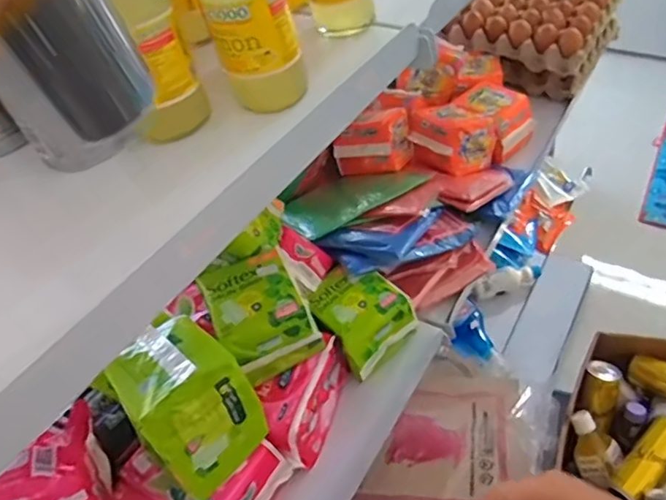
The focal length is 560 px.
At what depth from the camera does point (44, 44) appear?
0.208m

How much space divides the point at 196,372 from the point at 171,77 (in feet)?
0.815

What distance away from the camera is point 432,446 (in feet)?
2.889

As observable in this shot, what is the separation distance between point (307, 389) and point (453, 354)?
1.760 feet

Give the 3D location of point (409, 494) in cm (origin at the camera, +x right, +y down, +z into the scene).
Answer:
(11.3, 35.1, 83.1)

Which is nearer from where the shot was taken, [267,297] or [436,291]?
[267,297]

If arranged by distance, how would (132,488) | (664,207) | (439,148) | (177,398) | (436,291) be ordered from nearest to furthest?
(177,398) < (132,488) < (436,291) < (439,148) < (664,207)

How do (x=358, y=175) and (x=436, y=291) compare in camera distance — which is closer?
(x=436, y=291)

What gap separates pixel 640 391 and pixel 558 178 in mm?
627

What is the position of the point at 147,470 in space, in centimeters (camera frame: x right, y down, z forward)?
(-17.0, 20.3, 56.4)

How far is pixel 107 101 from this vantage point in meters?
0.238

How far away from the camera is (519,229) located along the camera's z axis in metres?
1.270

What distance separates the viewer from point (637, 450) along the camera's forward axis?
765 millimetres

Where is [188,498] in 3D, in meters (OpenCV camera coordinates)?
(-0.125, 0.218, 0.533)

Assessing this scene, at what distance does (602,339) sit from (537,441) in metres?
0.192

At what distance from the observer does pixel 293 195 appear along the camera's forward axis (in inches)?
32.59

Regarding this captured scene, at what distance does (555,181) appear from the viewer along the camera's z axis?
4.342 feet

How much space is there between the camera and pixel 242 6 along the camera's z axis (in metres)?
0.318

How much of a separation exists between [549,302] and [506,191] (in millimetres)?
1103

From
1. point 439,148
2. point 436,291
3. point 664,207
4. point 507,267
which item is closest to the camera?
point 436,291

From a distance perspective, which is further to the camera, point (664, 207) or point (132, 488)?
point (664, 207)

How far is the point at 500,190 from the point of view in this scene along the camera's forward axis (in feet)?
2.556

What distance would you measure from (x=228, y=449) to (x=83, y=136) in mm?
363
